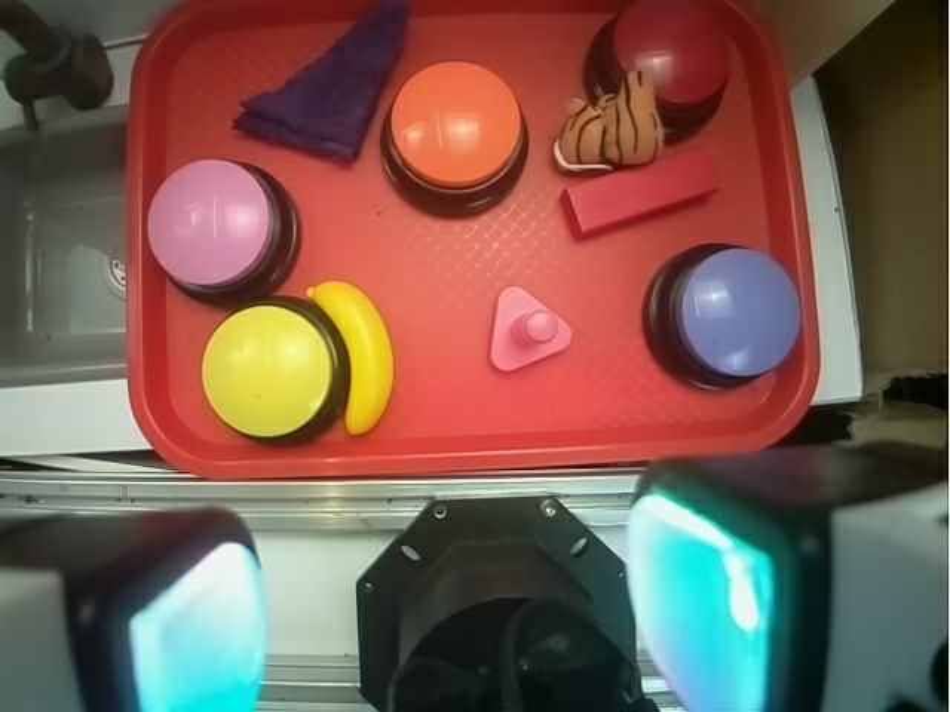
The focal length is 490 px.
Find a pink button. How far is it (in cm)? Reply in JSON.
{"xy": [215, 224], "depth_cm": 26.0}
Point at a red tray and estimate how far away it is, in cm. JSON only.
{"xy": [446, 260], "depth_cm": 29.4}
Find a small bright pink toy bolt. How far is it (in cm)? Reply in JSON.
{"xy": [527, 328], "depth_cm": 24.0}
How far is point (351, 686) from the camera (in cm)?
28.2
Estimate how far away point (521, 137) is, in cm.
26.9
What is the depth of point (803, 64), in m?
0.280
